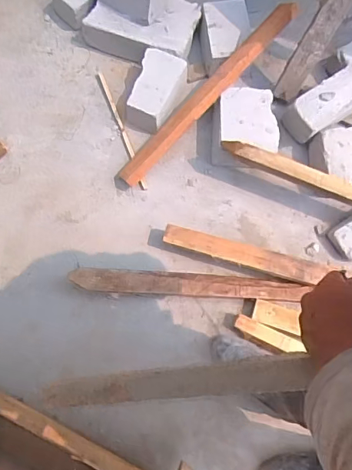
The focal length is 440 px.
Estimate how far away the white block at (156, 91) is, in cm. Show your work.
Edges: (171, 54), (142, 131)
True size ≈ 23.7 cm
Apparent size = √((171 − 142)² + (131 − 54)²) = 82 px
Distance from the camera = focal length × true size ÷ apparent size = 440 × 23.7 ÷ 82 = 127.2 cm
